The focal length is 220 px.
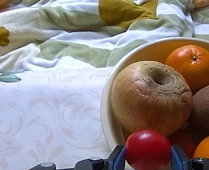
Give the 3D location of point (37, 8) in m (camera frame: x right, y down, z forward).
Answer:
(-0.199, -0.219, 0.595)

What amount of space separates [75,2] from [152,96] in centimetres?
53.2

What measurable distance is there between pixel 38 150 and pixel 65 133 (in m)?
0.03

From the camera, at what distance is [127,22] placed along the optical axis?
0.58 meters

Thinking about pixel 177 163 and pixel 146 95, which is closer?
pixel 177 163

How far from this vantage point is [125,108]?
17.3 centimetres

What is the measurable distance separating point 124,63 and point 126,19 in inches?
15.35

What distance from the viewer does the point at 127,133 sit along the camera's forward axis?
0.19 metres

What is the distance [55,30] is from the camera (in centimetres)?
60.2

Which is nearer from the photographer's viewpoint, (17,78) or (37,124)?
(37,124)

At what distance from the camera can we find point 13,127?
0.23m

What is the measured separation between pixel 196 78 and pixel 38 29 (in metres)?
0.49

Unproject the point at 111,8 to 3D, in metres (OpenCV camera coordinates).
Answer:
(0.014, -0.209, 0.587)

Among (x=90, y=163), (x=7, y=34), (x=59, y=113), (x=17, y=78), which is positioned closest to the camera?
(x=90, y=163)

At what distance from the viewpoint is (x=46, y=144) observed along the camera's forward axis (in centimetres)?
21.5

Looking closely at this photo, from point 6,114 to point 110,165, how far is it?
6.95 inches

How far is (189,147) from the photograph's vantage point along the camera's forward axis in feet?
0.57

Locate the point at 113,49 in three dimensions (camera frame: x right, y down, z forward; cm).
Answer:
(2.0, -8.5, 53.3)

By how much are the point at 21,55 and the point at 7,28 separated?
9.8 cm

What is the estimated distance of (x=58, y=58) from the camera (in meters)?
0.53

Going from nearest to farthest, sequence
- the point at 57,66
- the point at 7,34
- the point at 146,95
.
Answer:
the point at 146,95 < the point at 57,66 < the point at 7,34

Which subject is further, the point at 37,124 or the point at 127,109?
the point at 37,124

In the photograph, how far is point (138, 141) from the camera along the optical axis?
0.14 metres
